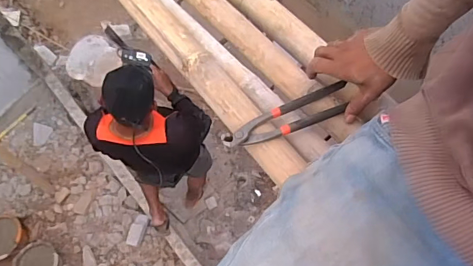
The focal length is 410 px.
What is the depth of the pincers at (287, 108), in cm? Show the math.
Opposite edges: (222, 137), (346, 84)
Actual size: about 20.5 cm
Size in pixels = sqrt((346 - 222)^2 + (137 - 84)^2) = 135 px
Distance = focal length * actual size / size in pixels = 410 * 20.5 / 135 = 62.3 cm
